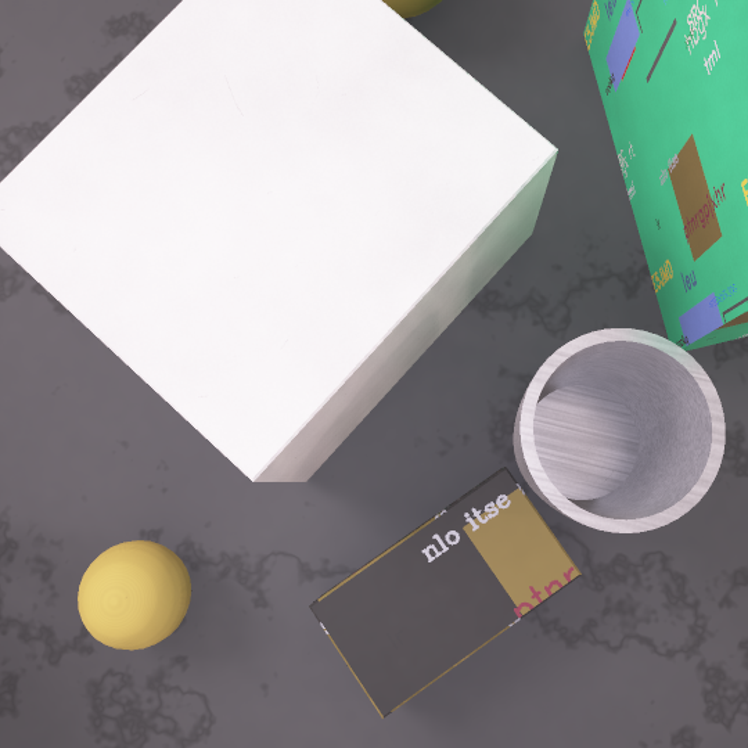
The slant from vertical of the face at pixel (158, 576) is 40°.
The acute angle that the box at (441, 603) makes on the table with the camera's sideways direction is 34°.
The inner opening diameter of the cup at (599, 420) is 0.05m.
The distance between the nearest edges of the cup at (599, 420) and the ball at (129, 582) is 0.13m.
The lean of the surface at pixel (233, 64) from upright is 90°.
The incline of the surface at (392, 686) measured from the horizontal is 0°.
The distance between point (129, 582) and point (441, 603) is 0.11m.
